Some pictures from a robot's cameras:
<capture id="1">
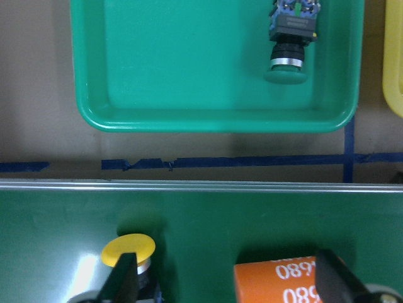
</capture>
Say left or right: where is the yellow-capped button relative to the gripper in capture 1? left
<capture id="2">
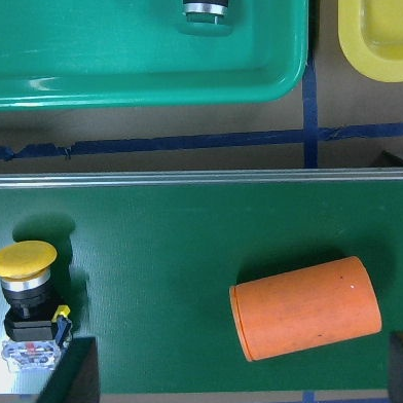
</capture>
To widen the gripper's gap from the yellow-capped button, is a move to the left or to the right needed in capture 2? right
